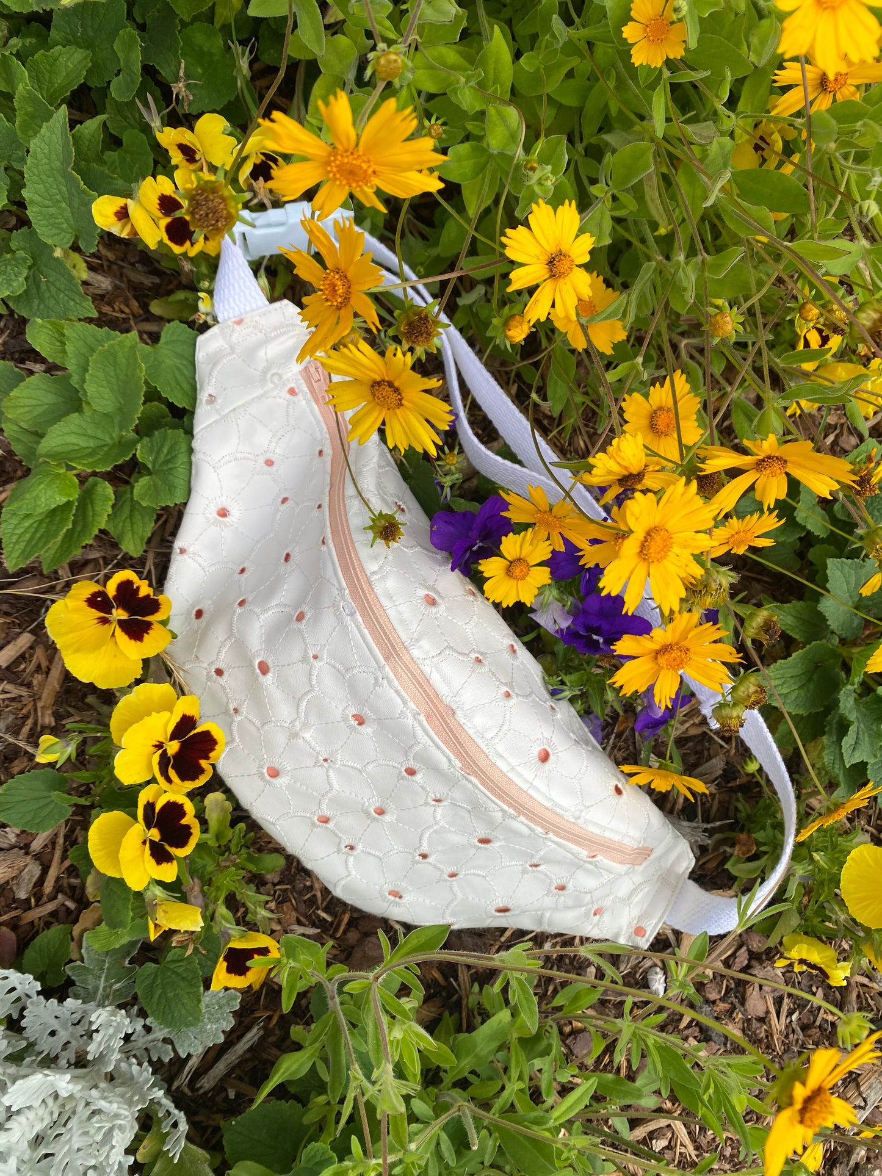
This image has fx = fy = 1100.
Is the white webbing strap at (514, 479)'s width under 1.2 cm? Nope
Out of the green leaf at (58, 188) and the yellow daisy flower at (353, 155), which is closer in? yellow daisy flower
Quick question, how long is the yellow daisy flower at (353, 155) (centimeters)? 5.6
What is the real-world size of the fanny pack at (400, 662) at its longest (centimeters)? 33.7
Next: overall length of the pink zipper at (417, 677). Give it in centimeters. 25.9
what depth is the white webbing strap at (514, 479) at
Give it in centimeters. 53.1
